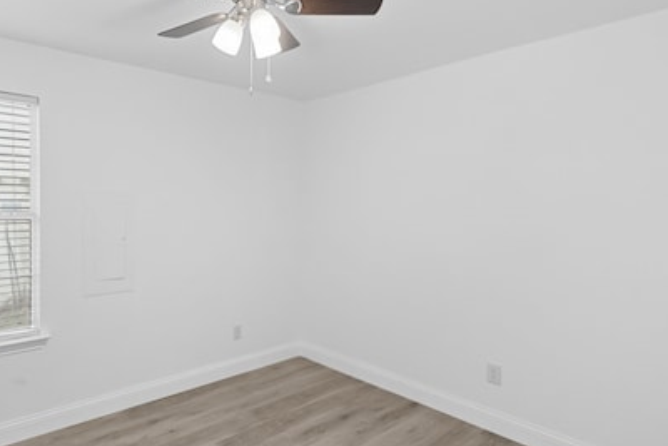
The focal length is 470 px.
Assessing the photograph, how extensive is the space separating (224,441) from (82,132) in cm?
218

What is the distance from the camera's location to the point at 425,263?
3557 mm

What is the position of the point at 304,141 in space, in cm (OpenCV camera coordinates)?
(-30, -78, 436)

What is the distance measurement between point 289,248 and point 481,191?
184 centimetres

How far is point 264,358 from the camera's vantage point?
4.12 meters

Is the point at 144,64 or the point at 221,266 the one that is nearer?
the point at 144,64

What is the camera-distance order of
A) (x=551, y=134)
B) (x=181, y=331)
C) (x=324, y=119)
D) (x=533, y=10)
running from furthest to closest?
(x=324, y=119) → (x=181, y=331) → (x=551, y=134) → (x=533, y=10)

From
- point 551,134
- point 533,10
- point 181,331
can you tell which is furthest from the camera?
point 181,331

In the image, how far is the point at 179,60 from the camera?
10.0 feet

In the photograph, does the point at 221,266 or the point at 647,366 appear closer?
the point at 647,366

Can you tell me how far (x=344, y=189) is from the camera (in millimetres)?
4050

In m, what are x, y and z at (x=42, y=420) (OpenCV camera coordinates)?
(-1.83, 1.23, 2.77)

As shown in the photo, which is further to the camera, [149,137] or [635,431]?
[149,137]

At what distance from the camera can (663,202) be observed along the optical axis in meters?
2.59

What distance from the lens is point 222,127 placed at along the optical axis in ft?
12.2

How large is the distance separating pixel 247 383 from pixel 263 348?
0.44 metres

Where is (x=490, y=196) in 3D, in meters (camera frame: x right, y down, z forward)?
(0.99, -0.18, 3.20)

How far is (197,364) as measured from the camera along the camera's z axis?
3657mm

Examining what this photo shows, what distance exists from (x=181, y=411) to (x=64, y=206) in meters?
1.62

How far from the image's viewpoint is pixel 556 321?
296 centimetres

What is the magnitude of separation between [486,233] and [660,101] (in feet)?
3.76

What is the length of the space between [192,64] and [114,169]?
0.92m

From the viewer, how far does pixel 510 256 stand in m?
3.13
